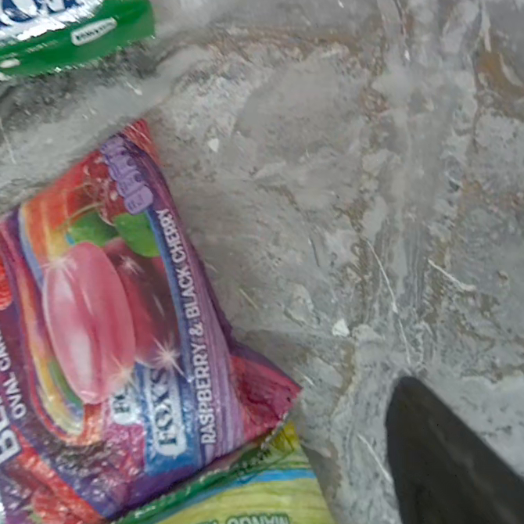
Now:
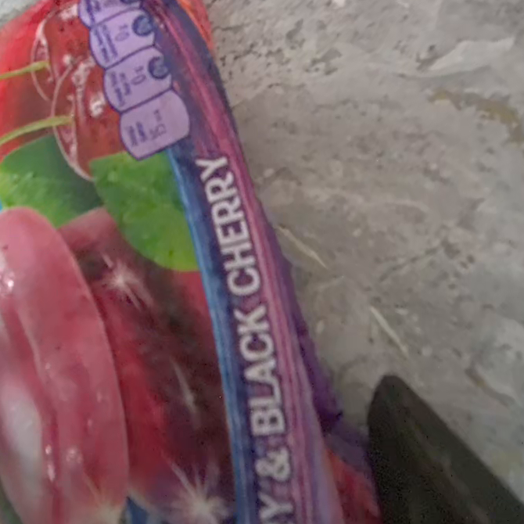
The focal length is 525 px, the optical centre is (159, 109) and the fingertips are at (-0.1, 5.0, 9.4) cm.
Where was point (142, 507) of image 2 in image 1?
[141, 364]
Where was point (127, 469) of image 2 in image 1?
[134, 347]
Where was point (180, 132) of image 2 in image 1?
[149, 202]
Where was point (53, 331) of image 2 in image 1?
[97, 291]
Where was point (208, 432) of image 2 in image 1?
[169, 321]
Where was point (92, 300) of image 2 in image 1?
[116, 273]
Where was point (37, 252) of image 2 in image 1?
[91, 258]
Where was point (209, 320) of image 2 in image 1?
[165, 274]
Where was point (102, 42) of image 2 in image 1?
[113, 170]
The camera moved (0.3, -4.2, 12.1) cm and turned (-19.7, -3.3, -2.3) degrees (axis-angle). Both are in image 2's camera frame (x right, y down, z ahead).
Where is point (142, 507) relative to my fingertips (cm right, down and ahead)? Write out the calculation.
In image 1: (141, 364)
Lens distortion: small
Without the rotation = (141, 364) rotated by (19.7, 3.3, 2.3) degrees = (166, 166)
Disparity in y = 166 - 507 = -341 px
Pixels from centre = 166 - 109 = 57 px
Depth = (focal length · move down - pixels from centre · move ahead) / disparity = (525 · (-4.2) - 57 · 12.1) / (-341) = (-2205 - 689.7) / (-341) = -2894.7 / (-341) = 8.5 cm
Right of the camera ≈ -0.3 cm
Down from the camera ≈ 6.0 cm
Offset = (right, down, depth) - fingertips = (-0.3, 6.0, 8.5) - (-0.1, 5.0, 9.4) = (-0.2, 1.0, -0.9) cm
Between the fingers? yes
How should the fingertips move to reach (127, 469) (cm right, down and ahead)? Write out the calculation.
In image 1: (134, 347)
Lens distortion: small
Without the rotation = (134, 347) rotated by (19.7, 3.3, 2.3) degrees = (160, 151)
Disparity in y = 151 - 469 = -318 px
Pixels from centre = 151 - 109 = 42 px
Depth = (focal length · move down - pixels from centre · move ahead) / disparity = (525 · (-4.2) - 42 · 12.1) / (-318) = (-2205 - 508.2) / (-318) = -2713.2 / (-318) = 8.5 cm
Right of the camera ≈ -0.5 cm
Down from the camera ≈ 5.5 cm
Offset = (right, down, depth) - fingertips = (-0.5, 5.5, 8.5) - (-0.1, 5.0, 9.4) = (-0.4, 0.5, -0.9) cm
Between the fingers? yes
